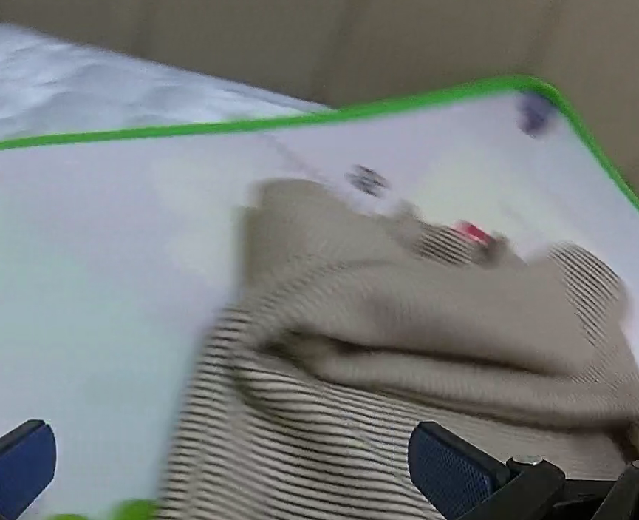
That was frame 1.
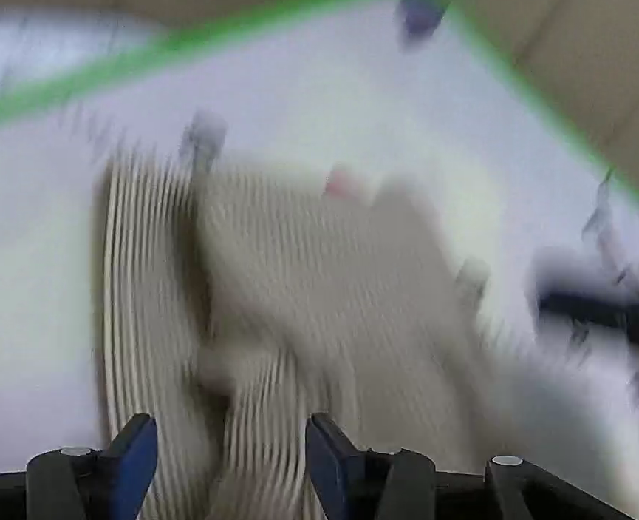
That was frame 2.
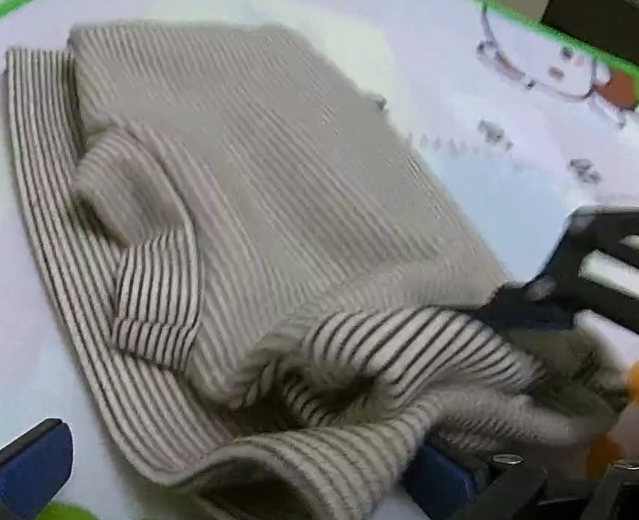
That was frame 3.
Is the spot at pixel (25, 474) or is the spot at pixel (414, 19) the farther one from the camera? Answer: The spot at pixel (414, 19)
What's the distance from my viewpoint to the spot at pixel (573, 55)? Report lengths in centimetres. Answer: 56.3 cm
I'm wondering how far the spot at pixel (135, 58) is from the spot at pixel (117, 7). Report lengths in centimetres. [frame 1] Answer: 7.6 cm
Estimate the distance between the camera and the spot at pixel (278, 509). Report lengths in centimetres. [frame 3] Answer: 13.5 cm
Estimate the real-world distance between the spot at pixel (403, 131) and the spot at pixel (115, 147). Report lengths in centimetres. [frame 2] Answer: 21.6 cm
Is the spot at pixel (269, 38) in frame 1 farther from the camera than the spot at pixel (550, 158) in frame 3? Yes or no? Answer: Yes
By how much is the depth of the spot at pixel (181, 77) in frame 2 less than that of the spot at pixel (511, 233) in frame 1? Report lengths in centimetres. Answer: 11.2 cm
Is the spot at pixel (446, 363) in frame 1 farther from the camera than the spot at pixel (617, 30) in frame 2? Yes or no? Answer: No
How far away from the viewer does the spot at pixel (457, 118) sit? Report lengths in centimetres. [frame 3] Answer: 36.3 cm
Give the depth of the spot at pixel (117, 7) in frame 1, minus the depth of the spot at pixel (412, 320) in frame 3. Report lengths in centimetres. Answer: 31.1 cm
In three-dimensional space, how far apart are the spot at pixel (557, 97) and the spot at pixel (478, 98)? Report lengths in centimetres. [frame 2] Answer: 11.8 cm
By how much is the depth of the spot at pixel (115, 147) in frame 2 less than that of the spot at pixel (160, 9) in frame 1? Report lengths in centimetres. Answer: 18.1 cm
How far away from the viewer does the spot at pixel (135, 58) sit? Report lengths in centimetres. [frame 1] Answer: 44.1 cm
